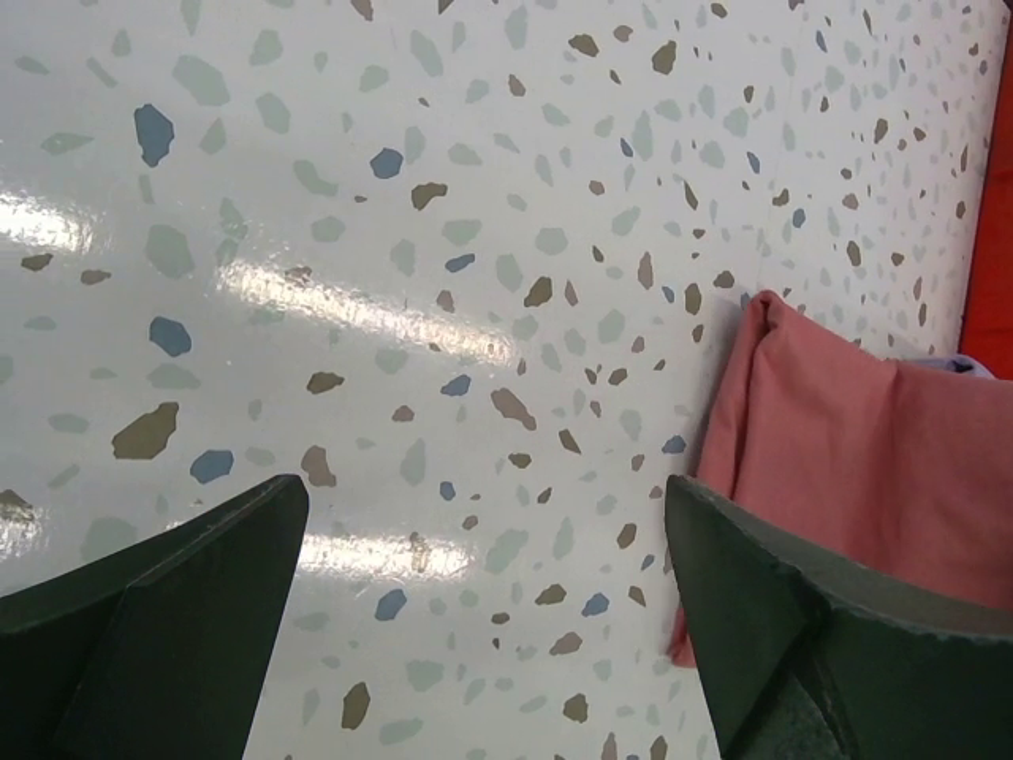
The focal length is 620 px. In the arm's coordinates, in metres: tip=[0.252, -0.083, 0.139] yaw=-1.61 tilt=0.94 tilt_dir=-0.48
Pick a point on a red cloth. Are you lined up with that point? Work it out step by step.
Red cloth: pixel (880, 459)
Going straight down, the gripper lands at: (336, 435)
Gap right in the image ≈ 0.395 m
Gap up in the image ≈ -0.037 m
Image right, in the arm's axes = (cos(yaw), sin(yaw)) = (cos(-1.61), sin(-1.61)) = (-0.039, -0.999)
Image up, in the arm's axes = (-sin(yaw), cos(yaw)) = (0.999, -0.039)
Move = gap right × image right + gap up × image up = 0.395 × (-0.039, -0.999) + (-0.037) × (0.999, -0.039) = (-0.052, -0.393) m
New position = tip + move = (0.252, -0.083) + (-0.052, -0.393) = (0.200, -0.476) m
Length of the move = √((-0.052)² + (-0.393)²) = 0.396 m
Lined up (within 0.02 m)? 0.396 ≥ 0.02, so no
